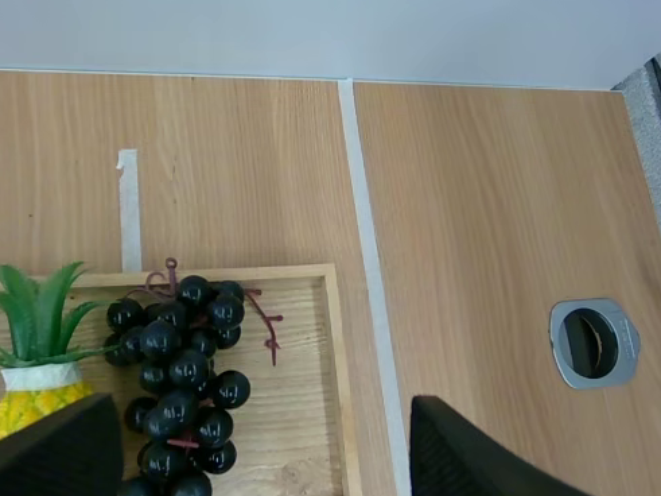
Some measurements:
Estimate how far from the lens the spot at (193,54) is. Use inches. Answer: 14.5
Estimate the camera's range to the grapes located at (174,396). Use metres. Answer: 0.263
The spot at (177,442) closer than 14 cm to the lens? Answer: No.
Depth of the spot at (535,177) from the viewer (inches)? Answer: 17.2
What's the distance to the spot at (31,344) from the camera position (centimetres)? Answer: 25.9
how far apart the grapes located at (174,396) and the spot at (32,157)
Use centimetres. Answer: 19.7
